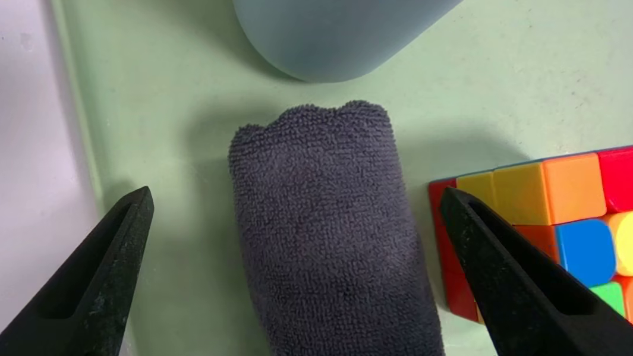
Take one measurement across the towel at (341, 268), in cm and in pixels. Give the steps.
Real size: about 5.3 cm
Opposite edges: (250, 291), (421, 249)
Size in pixels = sqrt((421 - 250)^2 + (291 - 249)^2) = 176 px
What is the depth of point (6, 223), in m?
0.13
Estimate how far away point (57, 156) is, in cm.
13.7
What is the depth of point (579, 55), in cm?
17.4
